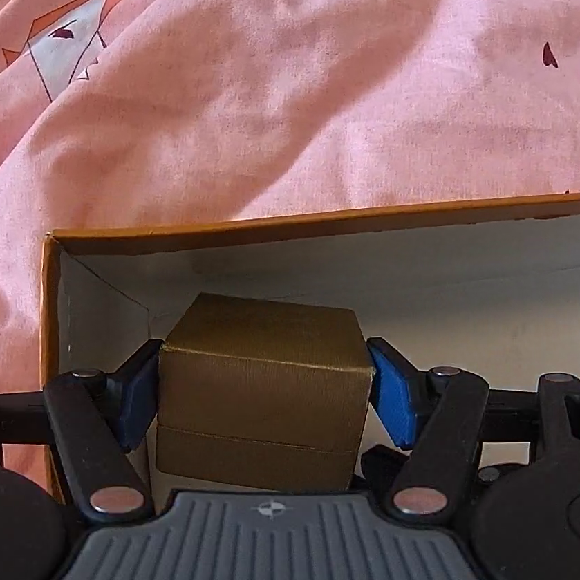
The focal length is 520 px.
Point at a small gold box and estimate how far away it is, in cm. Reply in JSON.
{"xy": [262, 388], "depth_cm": 12.1}
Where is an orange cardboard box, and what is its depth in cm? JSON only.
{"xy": [407, 211], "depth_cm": 13.0}
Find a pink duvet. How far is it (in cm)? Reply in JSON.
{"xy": [269, 7], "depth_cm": 24.5}
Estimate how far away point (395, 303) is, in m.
0.236
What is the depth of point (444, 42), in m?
0.250
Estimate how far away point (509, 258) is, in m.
0.198
